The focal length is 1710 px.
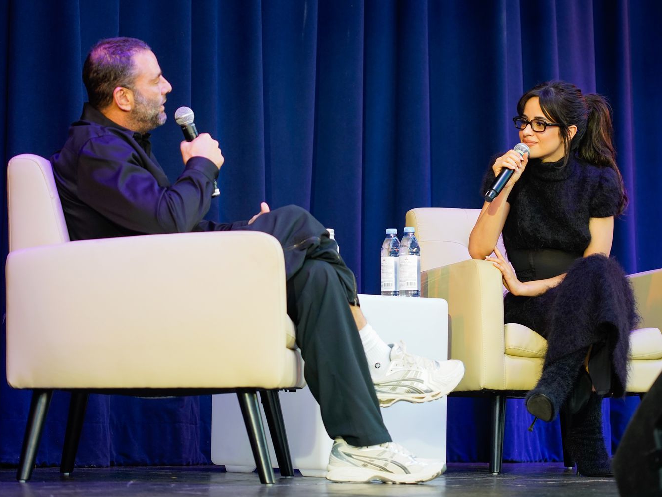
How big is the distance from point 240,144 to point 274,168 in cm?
21

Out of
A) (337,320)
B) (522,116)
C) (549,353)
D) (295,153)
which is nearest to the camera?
(337,320)

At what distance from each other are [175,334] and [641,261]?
4.28m

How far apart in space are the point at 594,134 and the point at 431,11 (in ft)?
6.02

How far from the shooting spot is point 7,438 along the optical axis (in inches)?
193

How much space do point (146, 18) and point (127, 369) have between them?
2518 mm

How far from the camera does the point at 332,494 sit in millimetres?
2852

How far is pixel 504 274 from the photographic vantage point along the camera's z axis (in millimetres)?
4790

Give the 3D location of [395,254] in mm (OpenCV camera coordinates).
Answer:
(218, 19, 5780)

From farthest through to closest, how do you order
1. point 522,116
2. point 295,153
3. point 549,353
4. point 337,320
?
point 295,153 > point 522,116 > point 549,353 > point 337,320

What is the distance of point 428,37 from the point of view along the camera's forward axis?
6.80 metres

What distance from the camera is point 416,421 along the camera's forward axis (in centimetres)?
459

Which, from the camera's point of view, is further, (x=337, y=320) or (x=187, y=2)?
(x=187, y=2)

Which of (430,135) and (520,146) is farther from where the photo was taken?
(430,135)

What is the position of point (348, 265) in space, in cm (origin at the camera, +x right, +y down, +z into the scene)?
(6, 6, 607)

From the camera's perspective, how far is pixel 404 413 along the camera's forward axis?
4.56 meters

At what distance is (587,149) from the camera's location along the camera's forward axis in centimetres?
518

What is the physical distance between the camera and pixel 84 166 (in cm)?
358

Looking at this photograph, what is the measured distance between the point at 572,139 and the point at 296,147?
1275 mm

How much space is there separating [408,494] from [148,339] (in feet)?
2.37

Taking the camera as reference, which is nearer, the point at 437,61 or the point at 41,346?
the point at 41,346

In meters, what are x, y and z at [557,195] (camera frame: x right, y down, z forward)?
(0.67, -0.16, 5.06)

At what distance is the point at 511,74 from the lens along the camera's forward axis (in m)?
6.86
